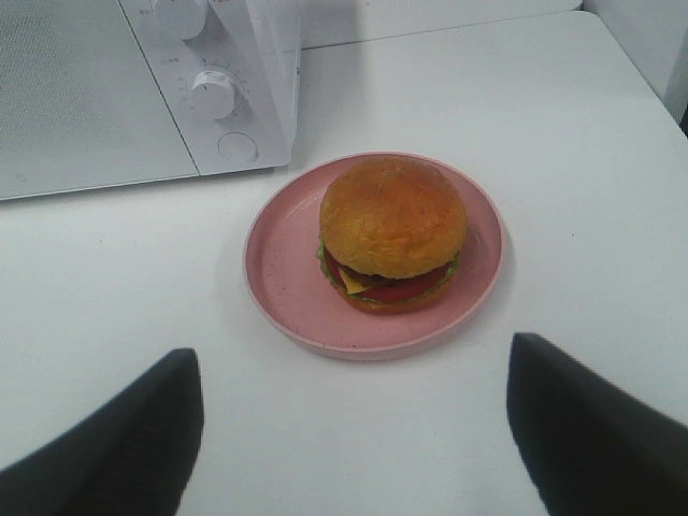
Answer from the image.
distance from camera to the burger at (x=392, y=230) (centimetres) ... 34
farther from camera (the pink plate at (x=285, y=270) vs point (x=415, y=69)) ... point (x=415, y=69)
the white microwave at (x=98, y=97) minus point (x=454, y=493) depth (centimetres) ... 12
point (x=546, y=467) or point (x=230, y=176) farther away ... point (x=230, y=176)
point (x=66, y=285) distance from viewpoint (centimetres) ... 48
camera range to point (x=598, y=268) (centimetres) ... 42
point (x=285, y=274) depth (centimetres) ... 44
